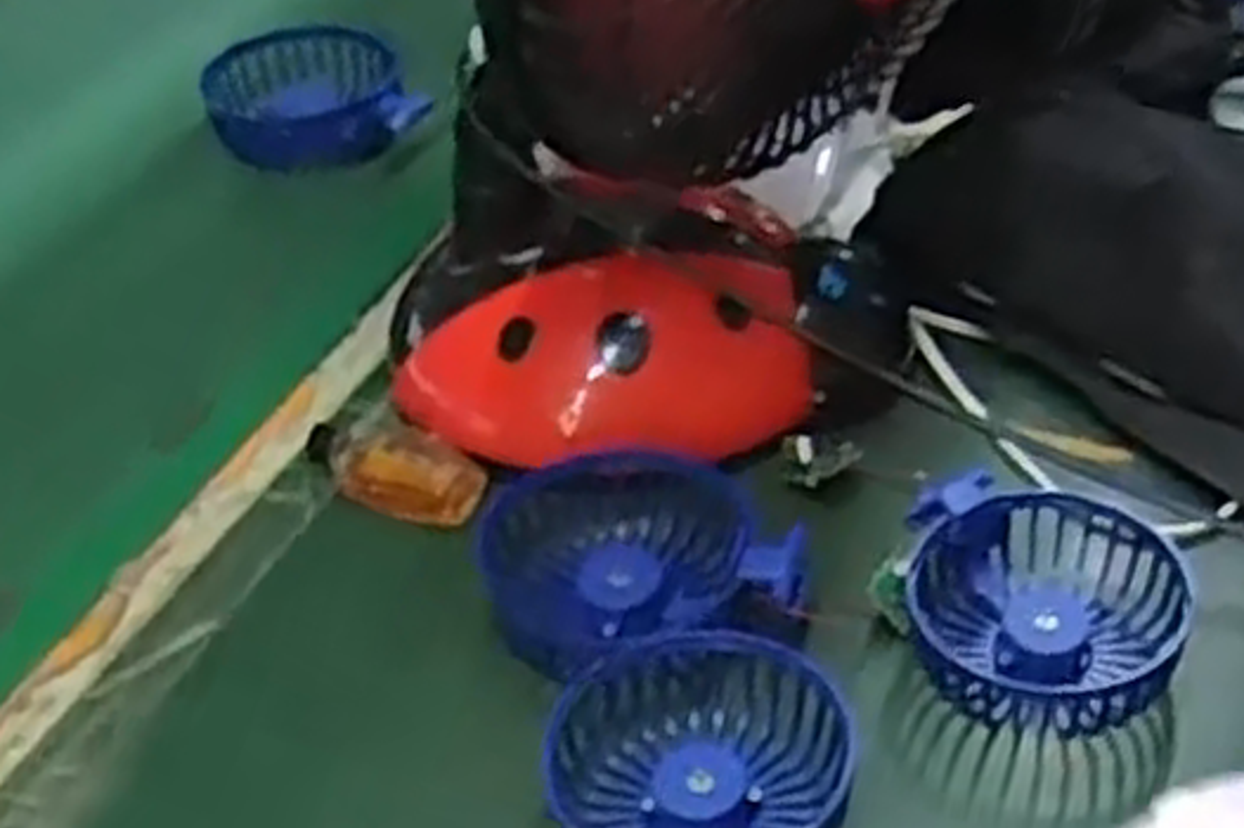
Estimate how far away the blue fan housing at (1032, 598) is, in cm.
56.8
